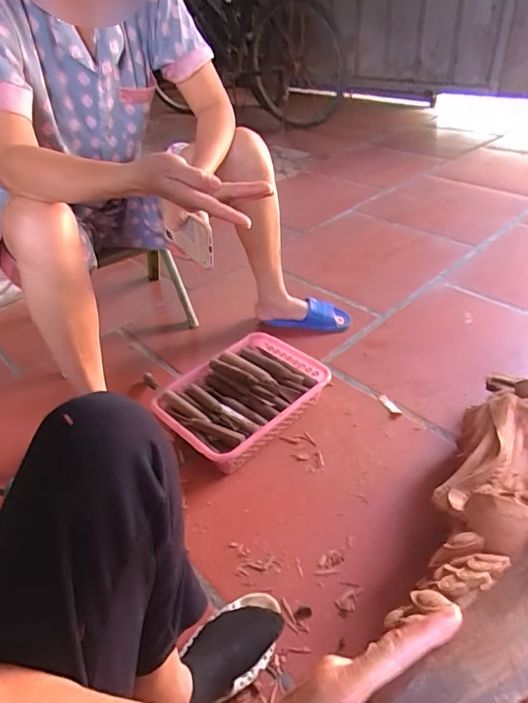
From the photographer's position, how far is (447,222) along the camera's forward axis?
1605 mm

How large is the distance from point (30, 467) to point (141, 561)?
116 millimetres

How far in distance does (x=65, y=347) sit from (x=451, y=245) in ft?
4.079

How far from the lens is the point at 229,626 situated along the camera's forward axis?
623mm

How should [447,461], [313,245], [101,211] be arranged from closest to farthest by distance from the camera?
[447,461] → [101,211] → [313,245]

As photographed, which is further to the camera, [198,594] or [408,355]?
[408,355]

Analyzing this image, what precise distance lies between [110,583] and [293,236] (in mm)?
1361

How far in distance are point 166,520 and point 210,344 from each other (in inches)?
32.31

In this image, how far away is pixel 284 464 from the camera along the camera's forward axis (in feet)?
2.793

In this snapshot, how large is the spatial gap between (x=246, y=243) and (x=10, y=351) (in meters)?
0.688

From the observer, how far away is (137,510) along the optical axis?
0.364 meters

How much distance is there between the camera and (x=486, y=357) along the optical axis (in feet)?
3.462

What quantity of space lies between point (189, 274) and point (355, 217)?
723 millimetres

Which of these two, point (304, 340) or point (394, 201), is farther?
point (394, 201)

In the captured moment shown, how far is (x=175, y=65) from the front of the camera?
31.95 inches

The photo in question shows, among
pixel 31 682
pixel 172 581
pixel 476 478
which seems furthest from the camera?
pixel 476 478

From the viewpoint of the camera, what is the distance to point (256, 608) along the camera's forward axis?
0.649 m

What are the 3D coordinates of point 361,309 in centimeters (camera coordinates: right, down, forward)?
(26.4, -11.3, 123.7)

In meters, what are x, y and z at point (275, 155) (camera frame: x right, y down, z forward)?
(0.056, -0.979, 2.285)

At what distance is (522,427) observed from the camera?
0.691 m

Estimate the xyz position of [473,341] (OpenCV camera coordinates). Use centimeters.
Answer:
(50.6, -2.5, 110.5)

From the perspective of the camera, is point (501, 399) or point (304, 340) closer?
point (501, 399)

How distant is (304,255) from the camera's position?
56.62 inches
